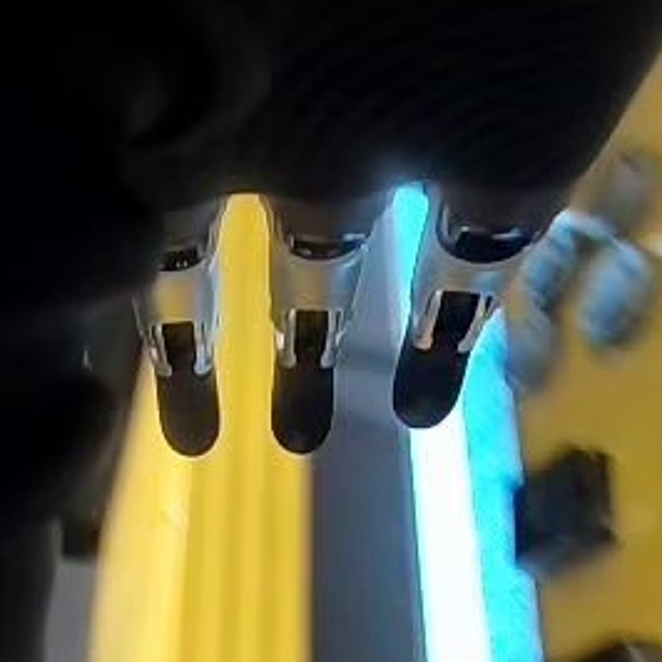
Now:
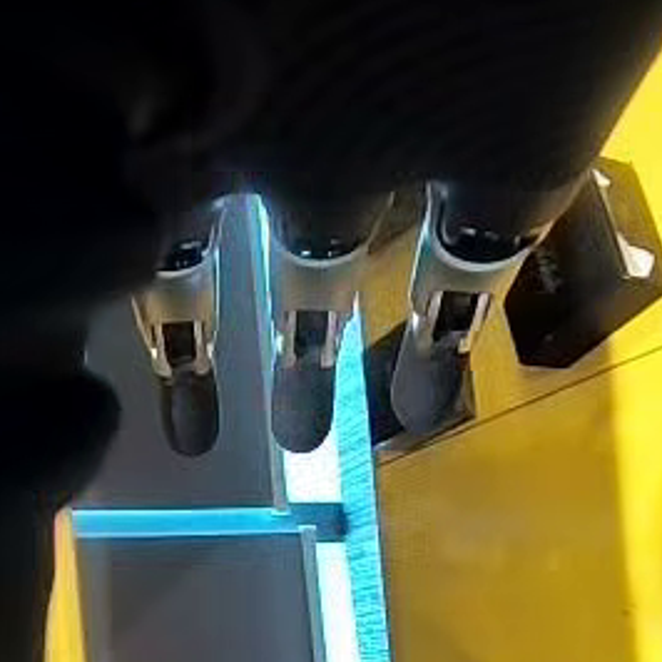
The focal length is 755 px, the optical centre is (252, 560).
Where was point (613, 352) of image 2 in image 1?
out of view
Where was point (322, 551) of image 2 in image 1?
out of view
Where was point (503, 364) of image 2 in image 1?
out of view
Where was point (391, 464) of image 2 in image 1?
out of view
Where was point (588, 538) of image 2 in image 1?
out of view
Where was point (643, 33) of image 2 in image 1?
on the gripper
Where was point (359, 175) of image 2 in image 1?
on the gripper
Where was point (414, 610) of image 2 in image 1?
out of view
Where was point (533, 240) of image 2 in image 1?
on the gripper
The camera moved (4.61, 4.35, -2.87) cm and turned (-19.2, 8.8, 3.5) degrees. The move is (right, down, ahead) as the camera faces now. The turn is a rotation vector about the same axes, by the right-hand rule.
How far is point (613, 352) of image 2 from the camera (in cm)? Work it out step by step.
Same point in image 1: out of view, so can't triangulate
Estimated depth ~ 51.4 cm
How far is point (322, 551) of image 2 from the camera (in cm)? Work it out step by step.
Same point in image 1: out of view, so can't triangulate
Estimated depth ~ 111.2 cm
